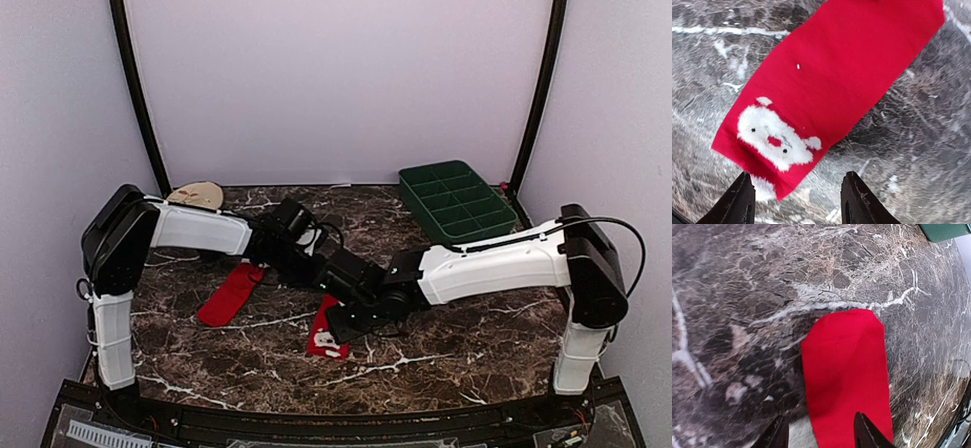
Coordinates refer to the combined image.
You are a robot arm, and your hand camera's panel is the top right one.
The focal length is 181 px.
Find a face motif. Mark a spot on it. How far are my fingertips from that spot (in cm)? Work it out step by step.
Where the fingertips would meet: pixel (799, 180), depth ≈ 8.1 cm
Face motif: pixel (773, 135), depth ≈ 13.5 cm
Forward = object depth - fingertip depth = 13.5 - 8.1 = 5.4 cm
Right of the fingertips ≈ -1.9 cm
Down from the fingertips ≈ -1.6 cm
Straight-line distance = sqrt(forward^2 + right^2 + down^2) = sqrt(5.4^2 + (-1.9)^2 + (-1.6)^2) = 5.9 cm
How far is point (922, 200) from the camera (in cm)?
13.4
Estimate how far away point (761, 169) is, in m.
0.137
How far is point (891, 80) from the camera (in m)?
0.120
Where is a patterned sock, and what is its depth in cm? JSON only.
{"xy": [844, 73], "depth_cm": 12.2}
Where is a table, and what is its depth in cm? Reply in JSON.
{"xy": [686, 68], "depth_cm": 14.3}
